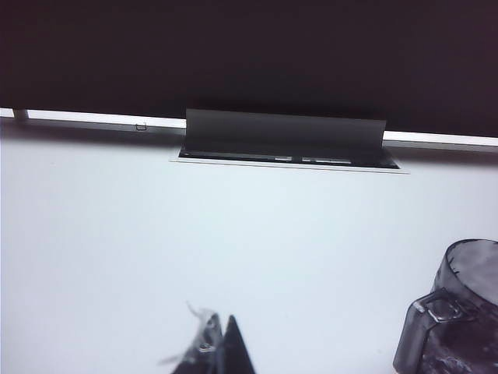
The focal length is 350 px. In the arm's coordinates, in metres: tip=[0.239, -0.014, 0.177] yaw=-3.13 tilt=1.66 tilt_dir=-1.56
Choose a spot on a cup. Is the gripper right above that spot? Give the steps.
Cup: pixel (456, 319)
Where the gripper would land: below the image
Gap right in the image: about 0.130 m
Gap up in the image: about 0.089 m
Image right, in the arm's axes = (cos(yaw), sin(yaw)) = (cos(-3.13), sin(-3.13)) = (-1.000, -0.012)
Image up, in the arm's axes = (-sin(yaw), cos(yaw)) = (0.012, -1.000)
Move = gap right * image right + gap up * image up = 0.130 * (-1.000, -0.012) + 0.089 * (0.012, -1.000) = (-0.129, -0.091) m
Goal = tip + move = (0.239, -0.014) + (-0.129, -0.091) = (0.110, -0.105) m
Distance to move = sqrt((-0.129)^2 + (-0.091)^2) = 0.158 m
Lined up (within 0.02 m)? 0.158 >= 0.02, so no
